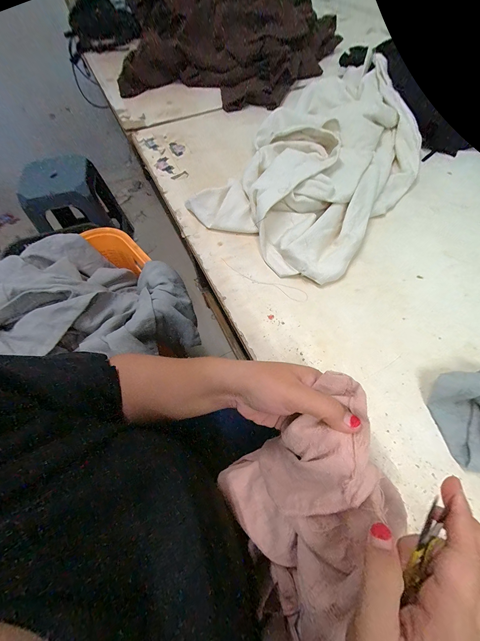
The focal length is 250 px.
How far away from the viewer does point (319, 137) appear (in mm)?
460

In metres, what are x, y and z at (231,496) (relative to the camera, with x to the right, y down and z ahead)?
(-0.011, 0.225, 0.322)

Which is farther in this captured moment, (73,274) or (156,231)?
(156,231)

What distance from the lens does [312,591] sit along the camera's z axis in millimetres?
217

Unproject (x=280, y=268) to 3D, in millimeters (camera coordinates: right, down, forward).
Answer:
(66, -84, 412)

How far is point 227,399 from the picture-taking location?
0.827ft

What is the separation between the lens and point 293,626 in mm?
277

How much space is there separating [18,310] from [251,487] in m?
0.60

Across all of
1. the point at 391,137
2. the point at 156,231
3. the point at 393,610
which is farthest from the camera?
the point at 156,231

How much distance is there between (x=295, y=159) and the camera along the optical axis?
1.464ft

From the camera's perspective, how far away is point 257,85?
2.311 feet

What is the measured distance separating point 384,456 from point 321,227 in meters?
0.33

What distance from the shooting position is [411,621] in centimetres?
14.2

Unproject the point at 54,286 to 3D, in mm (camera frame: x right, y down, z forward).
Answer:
(-421, -77, 573)

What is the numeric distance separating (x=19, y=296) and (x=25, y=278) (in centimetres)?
7.9

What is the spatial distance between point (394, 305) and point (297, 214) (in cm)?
21.5

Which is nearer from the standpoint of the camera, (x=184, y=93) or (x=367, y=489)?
(x=367, y=489)

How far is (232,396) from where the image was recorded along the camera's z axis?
245 mm

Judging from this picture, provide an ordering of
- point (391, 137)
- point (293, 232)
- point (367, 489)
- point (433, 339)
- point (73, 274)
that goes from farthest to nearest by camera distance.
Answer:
point (73, 274) > point (391, 137) > point (293, 232) > point (433, 339) > point (367, 489)

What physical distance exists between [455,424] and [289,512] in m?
0.22

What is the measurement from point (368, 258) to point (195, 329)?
395mm

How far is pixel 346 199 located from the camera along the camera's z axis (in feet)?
1.43

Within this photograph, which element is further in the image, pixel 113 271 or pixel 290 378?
pixel 113 271
